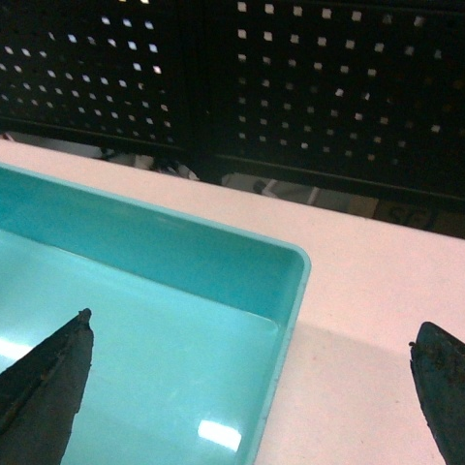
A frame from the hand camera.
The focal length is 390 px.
1. How much left-right adjustment before the fingers are lined up with the box near (94, 292)?
(A) left by 12.1 centimeters
(B) right by 12.1 centimeters
(A)
2. If the end effector travels 40 centimeters straight along where it's pointed, does it stop short of the box near (94, 292)?
(A) Yes
(B) No
(B)
